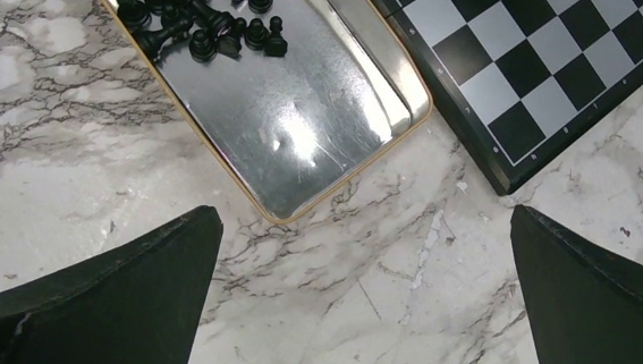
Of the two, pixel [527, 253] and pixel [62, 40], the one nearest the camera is pixel [527, 253].
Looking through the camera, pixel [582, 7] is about 12.9 inches away.
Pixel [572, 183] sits 13.2 inches from the camera.
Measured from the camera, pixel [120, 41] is 12.2 inches away.
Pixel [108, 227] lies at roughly 11.9 inches from the camera.
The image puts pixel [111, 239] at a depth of 11.9 inches.
